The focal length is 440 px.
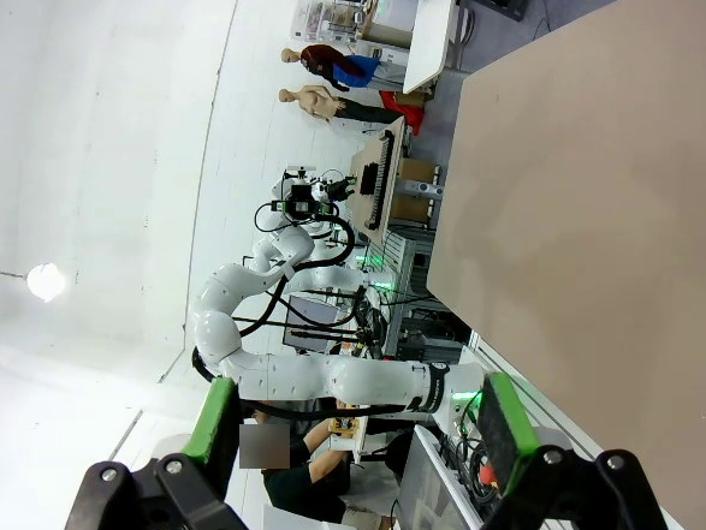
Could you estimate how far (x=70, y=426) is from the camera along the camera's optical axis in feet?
11.205

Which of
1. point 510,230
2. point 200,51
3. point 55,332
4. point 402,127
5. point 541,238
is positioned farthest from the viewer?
point 55,332

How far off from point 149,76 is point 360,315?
418.3 centimetres

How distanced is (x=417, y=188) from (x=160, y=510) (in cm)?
225.0

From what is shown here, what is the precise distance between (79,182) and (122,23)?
2.133 metres

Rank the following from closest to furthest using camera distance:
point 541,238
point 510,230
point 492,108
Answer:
point 541,238, point 510,230, point 492,108

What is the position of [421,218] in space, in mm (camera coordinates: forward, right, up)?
(3689, 590, 403)

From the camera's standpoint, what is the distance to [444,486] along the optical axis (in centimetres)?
101.8

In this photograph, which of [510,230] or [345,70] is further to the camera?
[345,70]

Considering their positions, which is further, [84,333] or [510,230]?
[84,333]

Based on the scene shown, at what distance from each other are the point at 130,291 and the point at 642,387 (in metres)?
5.752

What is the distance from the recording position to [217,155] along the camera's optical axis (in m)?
4.901

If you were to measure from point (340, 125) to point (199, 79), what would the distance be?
182.5cm

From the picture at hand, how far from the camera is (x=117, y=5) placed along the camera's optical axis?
14.095 feet

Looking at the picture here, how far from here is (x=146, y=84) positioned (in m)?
4.599

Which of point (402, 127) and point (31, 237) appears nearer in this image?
point (402, 127)

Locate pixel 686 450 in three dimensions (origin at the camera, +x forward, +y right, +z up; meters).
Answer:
(0.307, 0.328, -0.182)

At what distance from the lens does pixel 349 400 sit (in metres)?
0.913

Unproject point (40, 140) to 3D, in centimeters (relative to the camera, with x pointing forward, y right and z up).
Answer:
(455.1, -416.3, 166.7)

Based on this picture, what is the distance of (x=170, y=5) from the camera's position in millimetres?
4397

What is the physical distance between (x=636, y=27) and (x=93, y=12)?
242.31 inches

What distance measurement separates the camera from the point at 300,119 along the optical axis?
4.921 meters

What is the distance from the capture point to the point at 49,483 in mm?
2653
